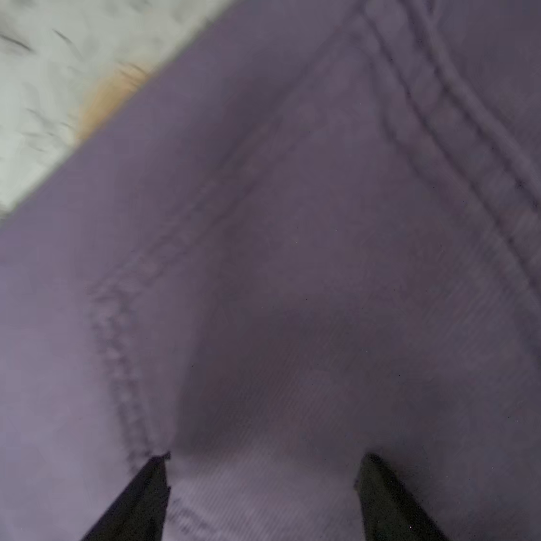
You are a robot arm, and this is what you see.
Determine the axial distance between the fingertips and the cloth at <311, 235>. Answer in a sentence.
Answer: The remaining forward travel before the fingers are even with the cloth at <311, 235> is 2.9 cm.
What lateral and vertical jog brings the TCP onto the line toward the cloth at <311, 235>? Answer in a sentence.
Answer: The horizontal and vertical correction to target the cloth at <311, 235> is 1.3 cm to the right and 5.8 cm up.
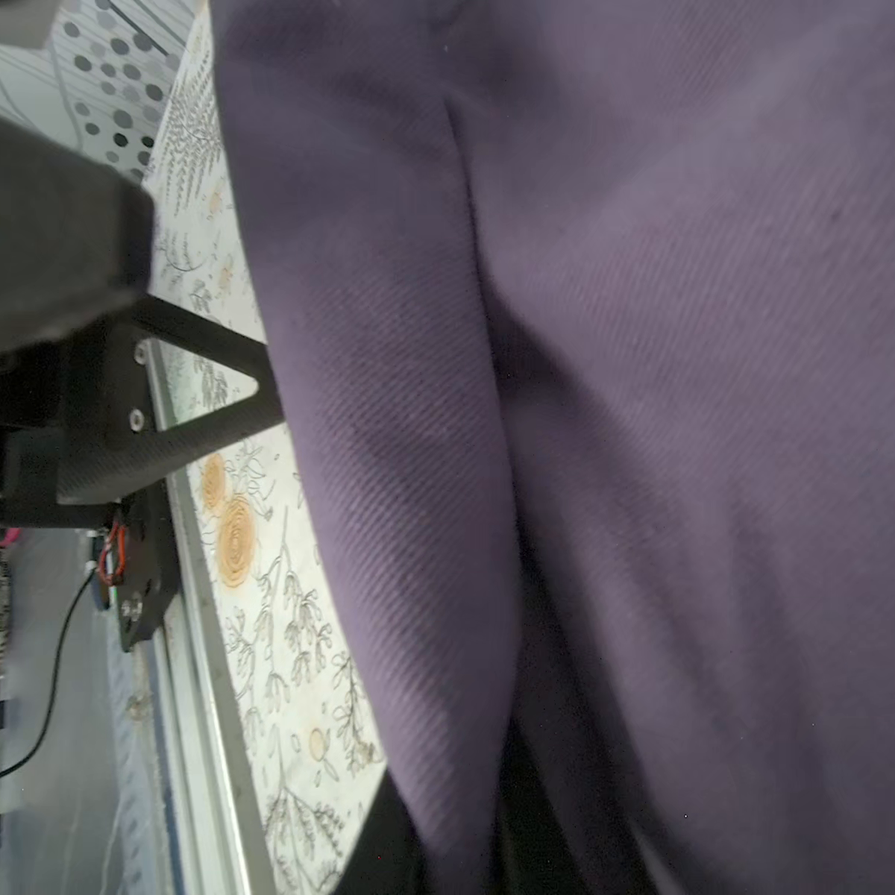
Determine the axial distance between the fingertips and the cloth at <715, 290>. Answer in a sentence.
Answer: The remaining forward travel before the fingers are even with the cloth at <715, 290> is 1.1 cm.
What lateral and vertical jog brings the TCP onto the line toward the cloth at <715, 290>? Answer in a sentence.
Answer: The horizontal and vertical correction to target the cloth at <715, 290> is 3.6 cm to the right and 7.5 cm up.
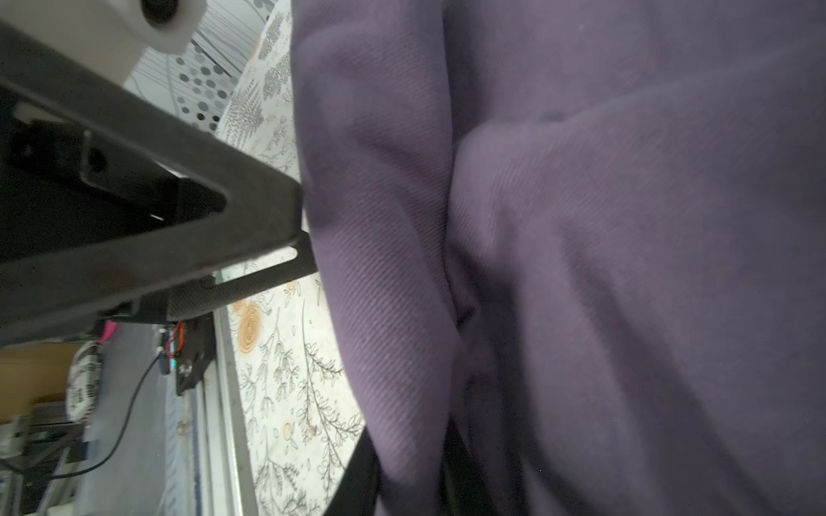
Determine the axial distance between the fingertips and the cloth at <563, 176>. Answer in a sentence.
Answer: The remaining forward travel before the fingers are even with the cloth at <563, 176> is 2.3 cm.
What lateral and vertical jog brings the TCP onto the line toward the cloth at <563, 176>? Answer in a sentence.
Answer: The horizontal and vertical correction to target the cloth at <563, 176> is 4.4 cm to the right and 7.0 cm up.
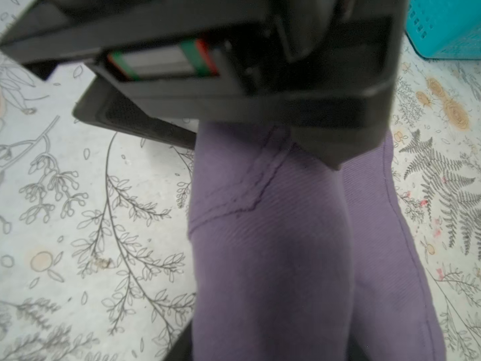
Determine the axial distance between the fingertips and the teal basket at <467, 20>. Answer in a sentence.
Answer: The remaining forward travel before the fingers are even with the teal basket at <467, 20> is 23.0 cm.
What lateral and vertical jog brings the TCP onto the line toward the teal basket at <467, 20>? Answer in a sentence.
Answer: The horizontal and vertical correction to target the teal basket at <467, 20> is 21.7 cm to the right and 12.6 cm up.
